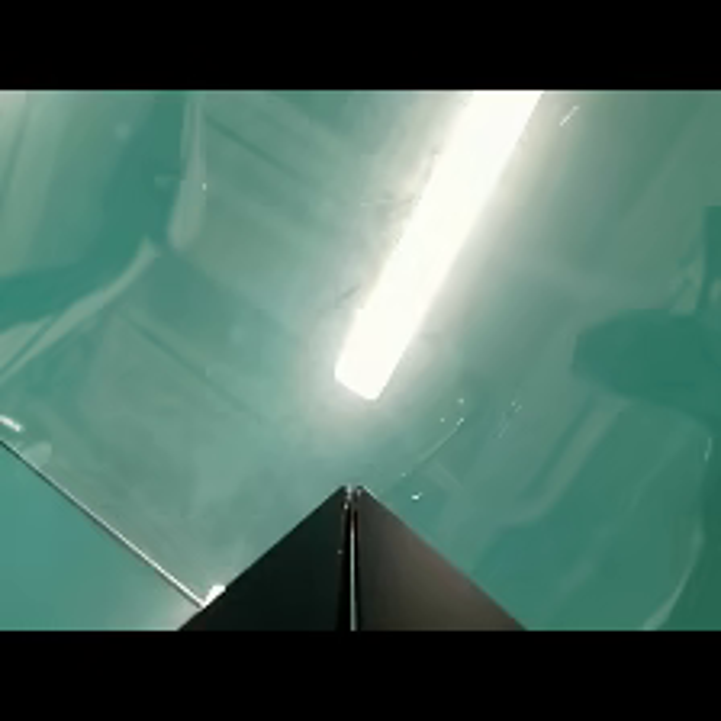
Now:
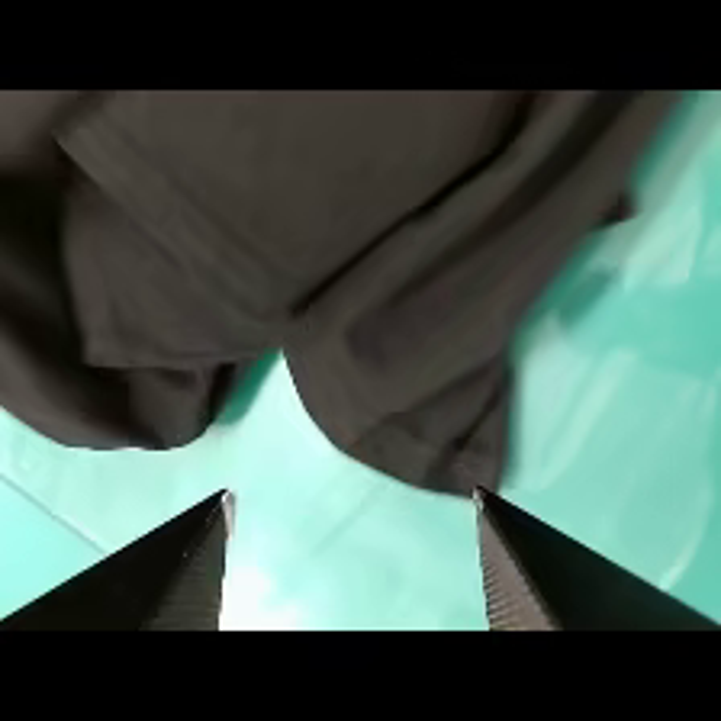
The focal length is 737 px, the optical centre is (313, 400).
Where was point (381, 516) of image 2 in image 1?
hidden
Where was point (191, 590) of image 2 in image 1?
on the gripper
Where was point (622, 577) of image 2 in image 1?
on the gripper
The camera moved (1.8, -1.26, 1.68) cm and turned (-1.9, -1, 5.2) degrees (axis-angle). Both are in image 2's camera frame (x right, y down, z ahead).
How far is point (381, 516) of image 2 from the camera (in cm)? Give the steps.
Match in image 1: hidden, so can't triangulate
Estimated depth ≈ 34.9 cm
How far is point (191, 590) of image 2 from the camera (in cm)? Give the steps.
Match in image 1: it moves with the camera, so can't triangulate
Estimated depth ≈ 13.7 cm
